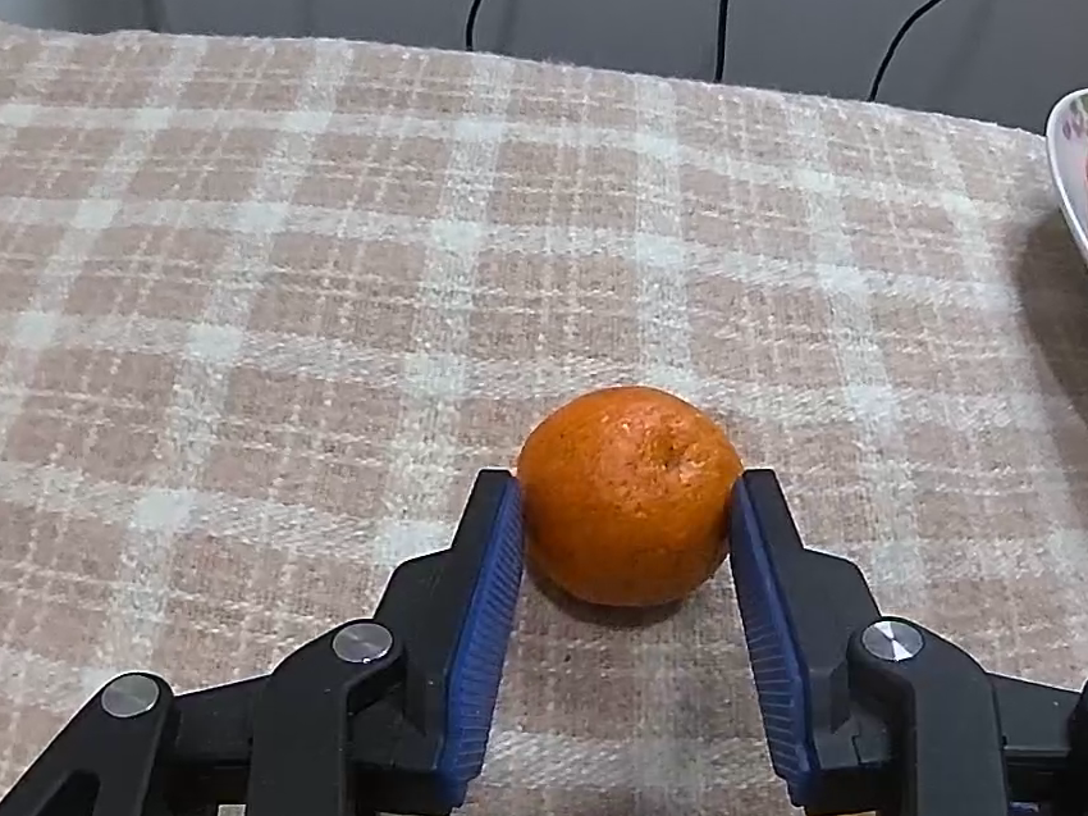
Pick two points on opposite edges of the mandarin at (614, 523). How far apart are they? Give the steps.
Real span ~ 3.8 cm
Edges: (596, 607), (646, 386)
Span in the image = sqrt((646 - 596)**2 + (607 - 386)**2) = 227 px
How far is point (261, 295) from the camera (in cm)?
16.0
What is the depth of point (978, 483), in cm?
16.2
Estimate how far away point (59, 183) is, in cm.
16.9
